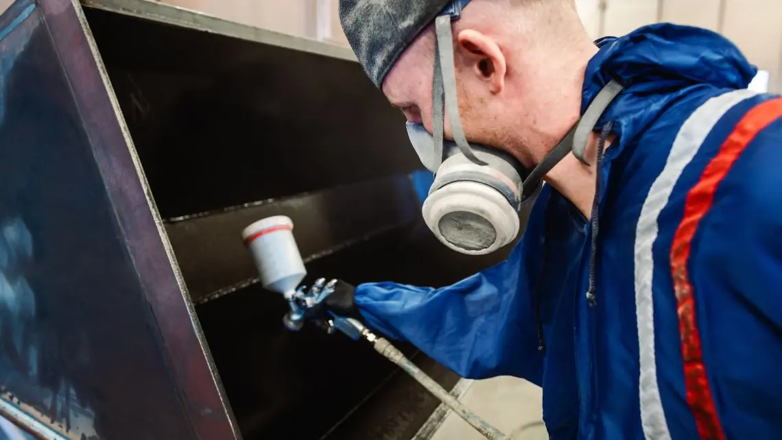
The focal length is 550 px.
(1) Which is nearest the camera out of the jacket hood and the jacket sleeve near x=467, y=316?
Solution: The jacket hood.
